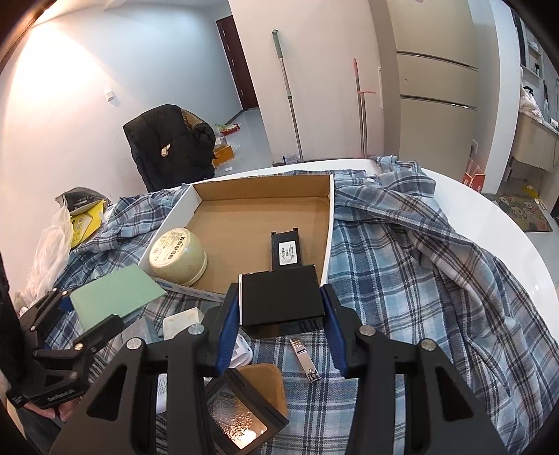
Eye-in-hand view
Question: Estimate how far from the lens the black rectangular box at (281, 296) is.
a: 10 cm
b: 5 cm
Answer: a: 10 cm

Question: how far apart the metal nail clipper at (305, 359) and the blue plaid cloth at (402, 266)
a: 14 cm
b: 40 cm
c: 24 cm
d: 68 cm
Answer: a: 14 cm

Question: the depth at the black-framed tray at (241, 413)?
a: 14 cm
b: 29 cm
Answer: a: 14 cm

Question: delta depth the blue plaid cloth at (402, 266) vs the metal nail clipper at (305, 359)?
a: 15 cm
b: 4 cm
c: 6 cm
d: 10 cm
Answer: b: 4 cm

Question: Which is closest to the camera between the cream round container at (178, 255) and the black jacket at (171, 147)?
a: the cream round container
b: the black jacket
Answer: a: the cream round container

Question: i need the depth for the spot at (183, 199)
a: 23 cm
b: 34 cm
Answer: b: 34 cm

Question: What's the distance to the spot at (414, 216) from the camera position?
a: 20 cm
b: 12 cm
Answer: a: 20 cm

